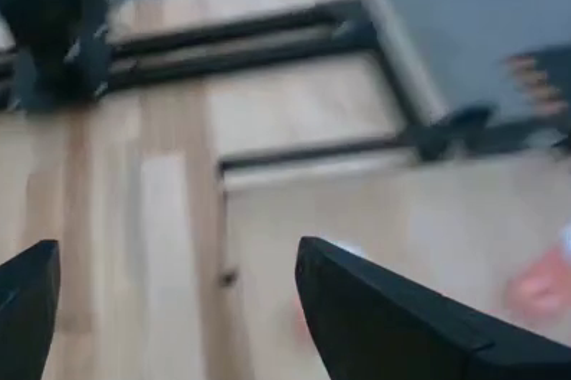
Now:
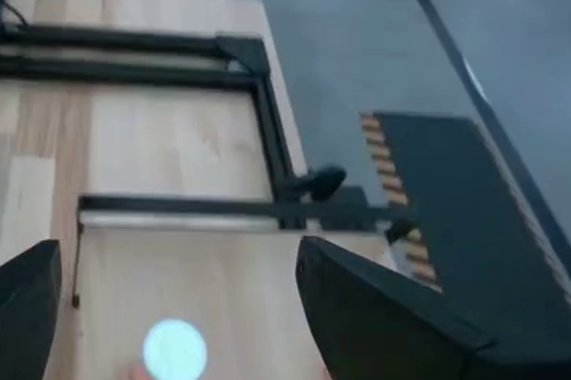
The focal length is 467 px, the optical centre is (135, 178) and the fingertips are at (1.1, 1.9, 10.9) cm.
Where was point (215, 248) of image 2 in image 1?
[361, 194]
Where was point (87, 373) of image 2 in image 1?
[254, 319]
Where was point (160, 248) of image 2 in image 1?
[304, 202]
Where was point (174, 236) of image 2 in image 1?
[318, 190]
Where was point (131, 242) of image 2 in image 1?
[276, 202]
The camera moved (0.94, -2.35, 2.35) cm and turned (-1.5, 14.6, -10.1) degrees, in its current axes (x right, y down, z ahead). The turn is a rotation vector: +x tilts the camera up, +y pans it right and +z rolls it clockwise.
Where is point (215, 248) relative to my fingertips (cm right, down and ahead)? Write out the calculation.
Same point in image 1: (361, 194)
Lens distortion: small
Without the rotation = (361, 194) rotated by (1.5, -14.6, 10.1) degrees = (223, 207)
Disparity in y = 207 - 248 = -41 px
Pixels from centre = 207 - 178 = 29 px
Depth = (focal length × move down - pixels from centre × move ahead) / disparity = (467 × (-2.35) - 29 × 2.35) / (-41) = (-1097.45 - 68.15) / (-41) = -1165.6 / (-41) = 28.4 cm
Right of the camera = (x - centre x) × depth / focal length = (215 - 135) × 28.4 / 467 = 4.9 cm
Down from the camera = (y - centre y) × depth / focal length = (248 - 178) × 28.4 / 467 = 4.3 cm
From the fingertips = (right, down, depth) - fingertips = (4.9, 4.3, 28.4) - (1.1, 1.9, 10.9) = (3.8, 2.4, 17.5) cm
Between the fingers? no
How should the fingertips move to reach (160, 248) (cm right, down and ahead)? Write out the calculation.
Same point in image 1: (304, 202)
Lens distortion: small
Without the rotation = (304, 202) rotated by (1.5, -14.6, 10.1) degrees = (173, 206)
Disparity in y = 206 - 248 = -42 px
Pixels from centre = 206 - 178 = 28 px
Depth = (focal length × move down - pixels from centre × move ahead) / disparity = (467 × (-2.35) - 28 × 2.35) / (-42) = (-1097.45 - 65.8) / (-42) = -1163.25 / (-42) = 27.7 cm
Right of the camera = (x - centre x) × depth / focal length = (160 - 135) × 27.7 / 467 = 1.5 cm
Down from the camera = (y - centre y) × depth / focal length = (248 - 178) × 27.7 / 467 = 4.2 cm
From the fingertips = (right, down, depth) - fingertips = (1.5, 4.2, 27.7) - (1.1, 1.9, 10.9) = (0.4, 2.3, 16.8) cm
Between the fingers? no
